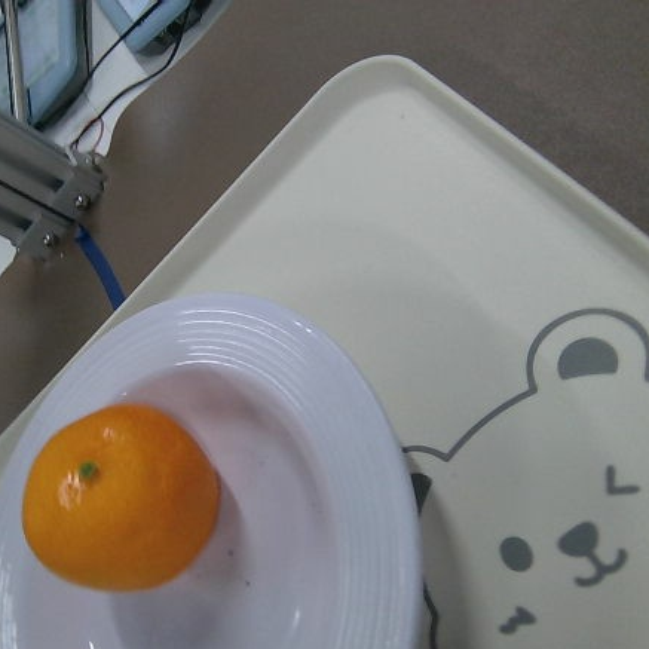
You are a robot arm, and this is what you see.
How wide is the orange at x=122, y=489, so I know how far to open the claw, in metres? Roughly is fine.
approx. 0.07 m
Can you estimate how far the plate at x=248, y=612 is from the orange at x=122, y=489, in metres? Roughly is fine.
approx. 0.07 m
